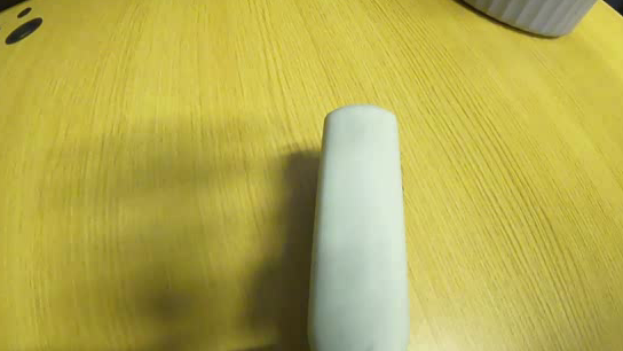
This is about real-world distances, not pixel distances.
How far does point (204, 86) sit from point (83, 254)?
0.511ft

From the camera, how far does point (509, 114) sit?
0.253m

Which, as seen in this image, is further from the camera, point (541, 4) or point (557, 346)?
point (541, 4)

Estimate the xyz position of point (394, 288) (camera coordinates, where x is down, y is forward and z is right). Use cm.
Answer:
(4.3, 11.4, 2.7)

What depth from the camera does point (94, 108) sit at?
0.243 meters

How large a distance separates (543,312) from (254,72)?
0.887ft

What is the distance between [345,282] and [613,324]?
202 millimetres

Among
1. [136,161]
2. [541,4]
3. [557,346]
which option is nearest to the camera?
[557,346]

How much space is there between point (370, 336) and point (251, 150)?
156 millimetres

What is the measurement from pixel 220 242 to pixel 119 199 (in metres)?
0.075

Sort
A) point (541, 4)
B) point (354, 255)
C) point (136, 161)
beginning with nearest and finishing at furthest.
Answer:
point (354, 255) → point (136, 161) → point (541, 4)

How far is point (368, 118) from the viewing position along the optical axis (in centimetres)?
15.3

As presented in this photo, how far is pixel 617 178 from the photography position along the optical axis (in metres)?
0.223

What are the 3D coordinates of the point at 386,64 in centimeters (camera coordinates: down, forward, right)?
(-10.1, 27.6, 5.8)

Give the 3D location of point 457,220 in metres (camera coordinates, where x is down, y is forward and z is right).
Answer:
(0.030, 0.203, 0.086)

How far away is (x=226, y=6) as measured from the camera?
0.318m

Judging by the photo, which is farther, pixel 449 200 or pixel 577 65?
pixel 577 65

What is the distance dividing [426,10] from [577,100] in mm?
181

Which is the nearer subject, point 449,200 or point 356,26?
point 449,200

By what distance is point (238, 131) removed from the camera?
0.236 m

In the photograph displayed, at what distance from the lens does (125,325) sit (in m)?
0.164

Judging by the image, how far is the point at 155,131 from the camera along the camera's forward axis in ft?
0.767

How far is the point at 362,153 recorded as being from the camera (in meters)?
0.143
